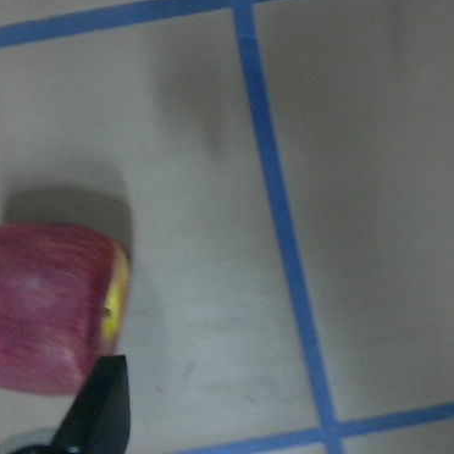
Compared with the jaws, is the apple on the left or the right?
a: right
b: left
b

How deep is the apple relative to the fingertips, in the gripper's pointing direction?
a: 2.0 centimeters
b: 1.0 centimeters
c: 7.8 centimeters
d: 3.9 centimeters
c

